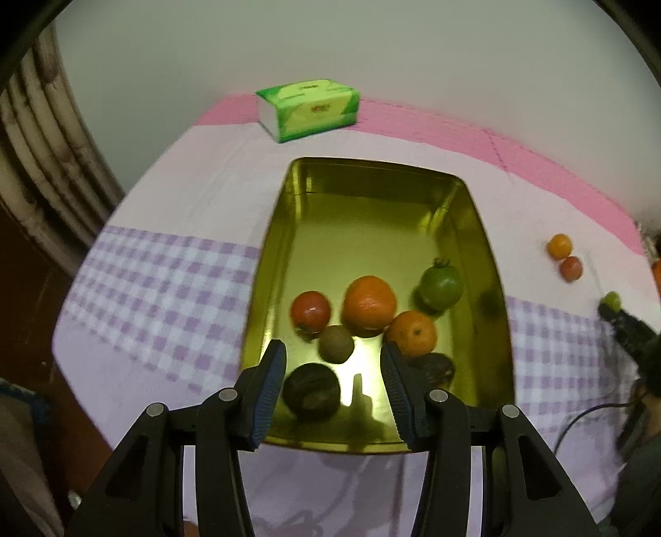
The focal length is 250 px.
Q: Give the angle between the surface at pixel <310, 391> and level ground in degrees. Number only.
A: 21
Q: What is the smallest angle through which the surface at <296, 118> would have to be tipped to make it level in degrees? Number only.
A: 90
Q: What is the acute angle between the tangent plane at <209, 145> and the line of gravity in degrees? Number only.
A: 90
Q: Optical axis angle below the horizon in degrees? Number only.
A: 59
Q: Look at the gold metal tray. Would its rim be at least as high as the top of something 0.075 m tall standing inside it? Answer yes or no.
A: no
